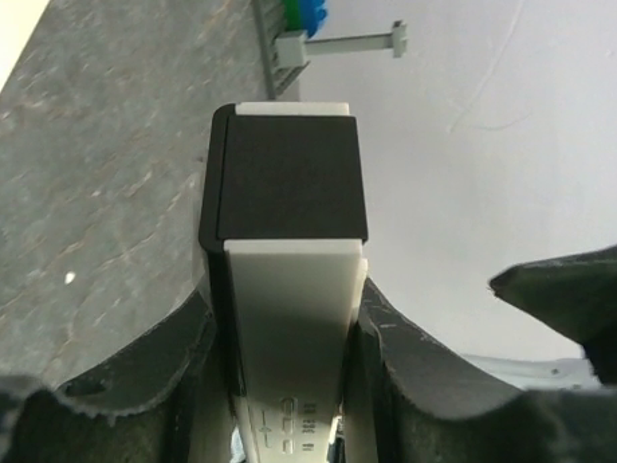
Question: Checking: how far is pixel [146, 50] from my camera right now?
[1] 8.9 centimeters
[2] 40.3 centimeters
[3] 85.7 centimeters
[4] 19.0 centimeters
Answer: 2

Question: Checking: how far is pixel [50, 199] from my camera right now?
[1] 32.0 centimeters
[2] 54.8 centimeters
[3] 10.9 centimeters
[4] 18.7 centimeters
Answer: 1

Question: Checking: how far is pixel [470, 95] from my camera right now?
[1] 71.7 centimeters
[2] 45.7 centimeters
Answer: 1

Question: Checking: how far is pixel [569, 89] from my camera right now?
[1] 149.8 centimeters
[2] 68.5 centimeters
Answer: 2

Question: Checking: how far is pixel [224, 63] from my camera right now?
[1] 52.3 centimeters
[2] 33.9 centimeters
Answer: 1

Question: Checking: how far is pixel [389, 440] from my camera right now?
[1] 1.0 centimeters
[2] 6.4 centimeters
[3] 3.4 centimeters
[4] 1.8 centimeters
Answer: 2

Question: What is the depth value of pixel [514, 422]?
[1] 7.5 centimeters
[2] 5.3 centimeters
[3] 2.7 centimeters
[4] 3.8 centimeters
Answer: 4

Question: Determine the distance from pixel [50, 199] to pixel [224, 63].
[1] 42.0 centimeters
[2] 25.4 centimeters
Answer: 2

